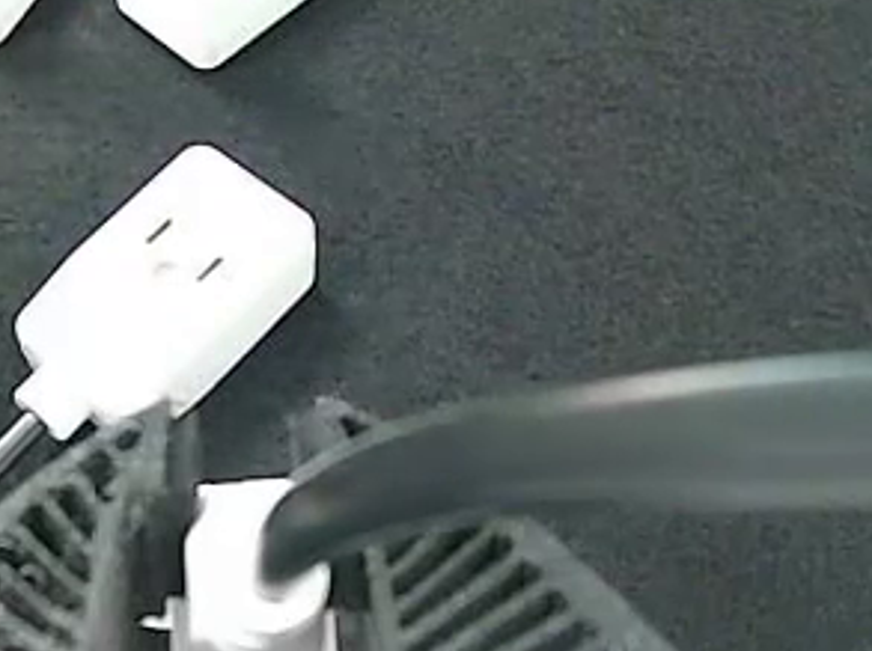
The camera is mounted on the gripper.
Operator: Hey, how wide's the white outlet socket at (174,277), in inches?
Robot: Best guess: 1.3 inches.
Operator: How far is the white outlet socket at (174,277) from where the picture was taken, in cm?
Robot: About 22.4 centimetres from the camera.
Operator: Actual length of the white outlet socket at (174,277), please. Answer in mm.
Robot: 55 millimetres.
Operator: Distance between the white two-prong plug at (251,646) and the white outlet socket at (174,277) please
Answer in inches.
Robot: My estimate is 4.7 inches.
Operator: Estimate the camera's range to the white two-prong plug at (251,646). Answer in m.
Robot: The depth is 0.111 metres.
